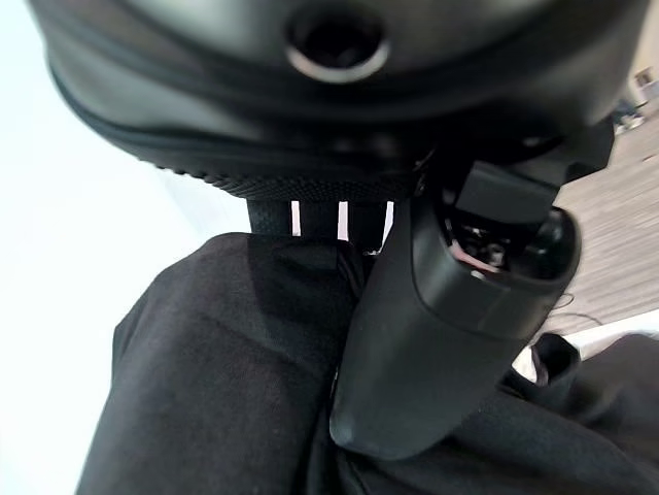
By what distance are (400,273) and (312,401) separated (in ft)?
0.154

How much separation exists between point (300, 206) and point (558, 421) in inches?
4.70

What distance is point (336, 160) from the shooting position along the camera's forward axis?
0.062 meters

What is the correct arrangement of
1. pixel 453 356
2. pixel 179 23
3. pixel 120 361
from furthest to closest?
pixel 120 361
pixel 453 356
pixel 179 23

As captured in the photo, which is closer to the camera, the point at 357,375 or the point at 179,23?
the point at 179,23

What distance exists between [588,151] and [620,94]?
0.010 m

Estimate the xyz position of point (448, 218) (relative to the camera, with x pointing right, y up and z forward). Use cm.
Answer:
(2.1, 0.8, 6.3)

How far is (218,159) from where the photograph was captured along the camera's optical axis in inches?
2.47

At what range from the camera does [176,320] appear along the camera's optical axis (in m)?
0.097

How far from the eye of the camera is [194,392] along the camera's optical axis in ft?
0.281

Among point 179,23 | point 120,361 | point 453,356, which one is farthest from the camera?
point 120,361

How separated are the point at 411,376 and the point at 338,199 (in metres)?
0.050

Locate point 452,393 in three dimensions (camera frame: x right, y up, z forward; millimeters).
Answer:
(27, -33, 78)

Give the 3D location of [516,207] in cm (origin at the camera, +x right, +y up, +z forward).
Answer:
(3.4, 1.0, 6.1)

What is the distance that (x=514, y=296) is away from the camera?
0.201ft

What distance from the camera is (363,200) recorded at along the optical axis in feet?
0.272

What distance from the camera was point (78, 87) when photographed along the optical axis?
5.3cm

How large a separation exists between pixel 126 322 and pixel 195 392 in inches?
2.14

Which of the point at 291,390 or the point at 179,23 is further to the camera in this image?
the point at 291,390

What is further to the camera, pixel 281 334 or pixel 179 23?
pixel 281 334

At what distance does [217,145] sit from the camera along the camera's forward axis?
0.061 metres

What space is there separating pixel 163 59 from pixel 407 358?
7.3cm

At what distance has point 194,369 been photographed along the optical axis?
8.9 centimetres
